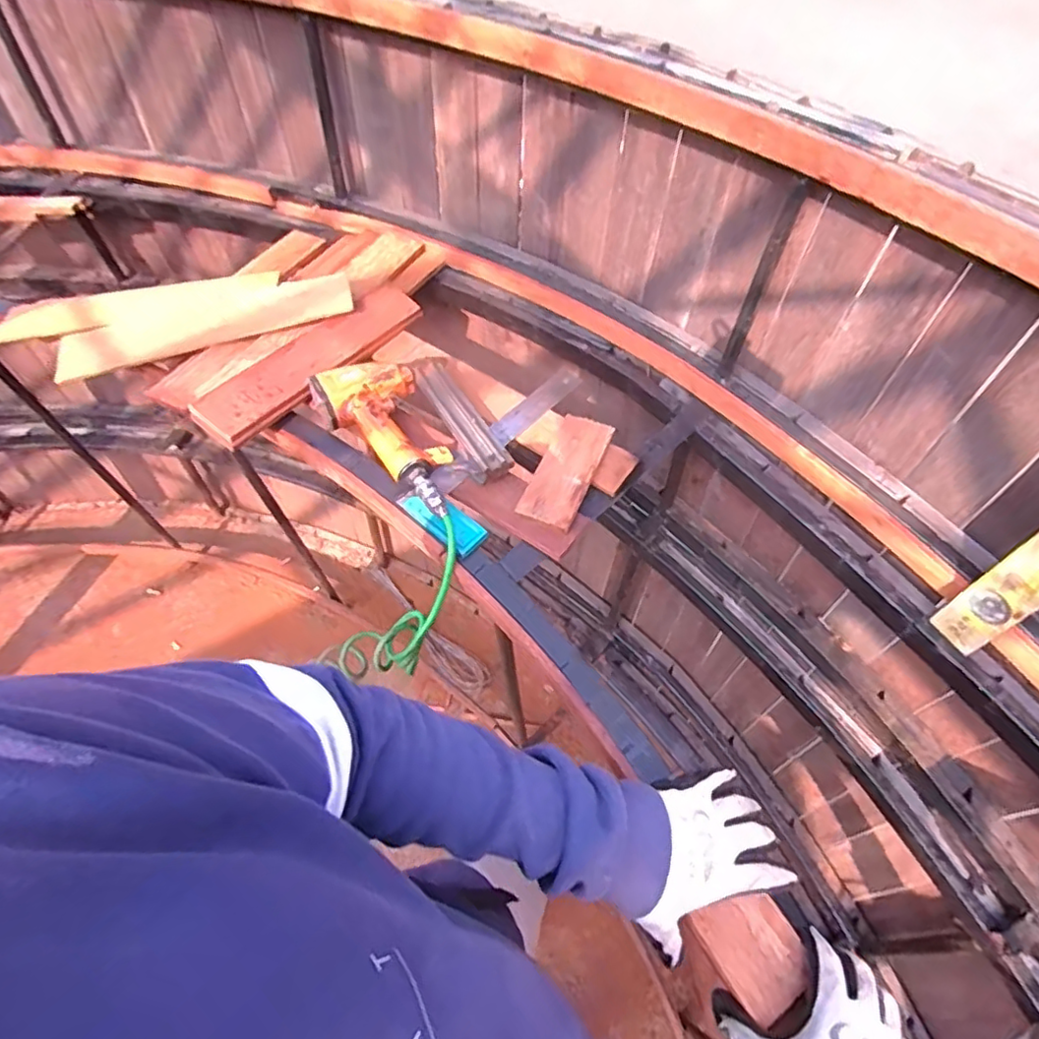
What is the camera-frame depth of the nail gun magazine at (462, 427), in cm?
75.4
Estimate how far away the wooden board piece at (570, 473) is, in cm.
72.7
